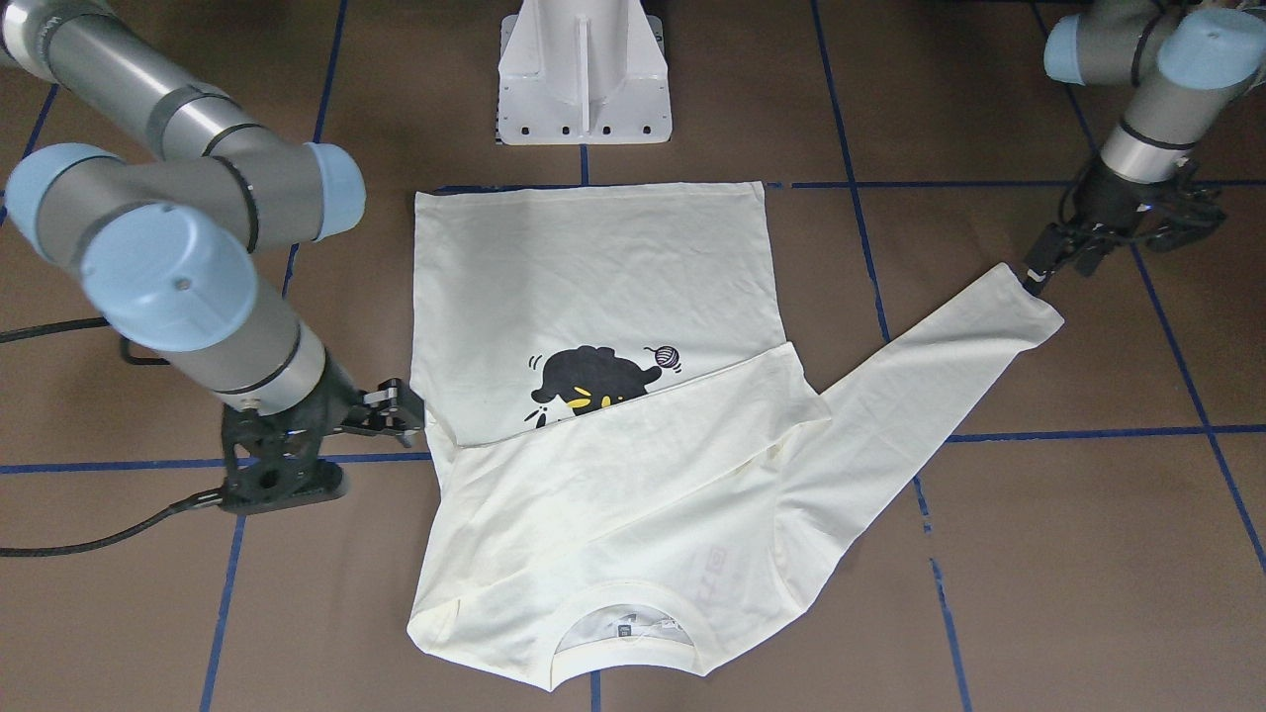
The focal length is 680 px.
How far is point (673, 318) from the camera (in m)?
0.912
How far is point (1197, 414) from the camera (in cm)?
88.8
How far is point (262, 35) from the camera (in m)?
1.093
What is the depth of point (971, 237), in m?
0.996
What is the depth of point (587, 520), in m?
0.790
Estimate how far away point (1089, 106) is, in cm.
112.1
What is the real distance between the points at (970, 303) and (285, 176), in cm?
84.2
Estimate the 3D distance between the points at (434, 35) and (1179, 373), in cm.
121.2
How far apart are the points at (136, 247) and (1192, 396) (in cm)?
114.2
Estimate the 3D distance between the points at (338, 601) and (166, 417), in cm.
31.7
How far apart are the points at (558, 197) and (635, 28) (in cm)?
27.1
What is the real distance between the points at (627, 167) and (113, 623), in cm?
84.0
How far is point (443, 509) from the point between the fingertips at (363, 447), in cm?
15.4
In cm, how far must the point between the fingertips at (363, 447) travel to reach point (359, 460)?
17.0
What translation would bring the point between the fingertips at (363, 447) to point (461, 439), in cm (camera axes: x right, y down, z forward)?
5.2, 1.2, 16.9
